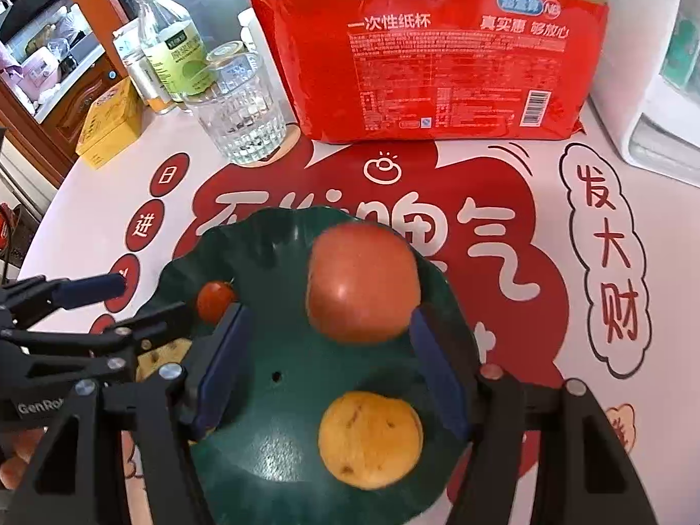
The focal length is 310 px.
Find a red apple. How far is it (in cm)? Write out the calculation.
Location: (362, 282)
Opposite edges: (363, 222), (363, 343)
Apparent size = 343 − 222 = 121 px
Actual size ≈ 6.4 cm
Depth = focal length × actual size / apparent size = 310 × 6.4 / 121 = 16.4 cm
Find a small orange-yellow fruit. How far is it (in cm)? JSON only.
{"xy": [370, 438], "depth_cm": 11.7}
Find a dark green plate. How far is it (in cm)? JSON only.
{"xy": [266, 438], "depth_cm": 16.3}
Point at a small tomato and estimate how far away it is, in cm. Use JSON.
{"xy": [215, 300], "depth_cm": 19.9}
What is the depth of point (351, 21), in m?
0.17
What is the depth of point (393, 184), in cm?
25.2
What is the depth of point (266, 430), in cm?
16.6
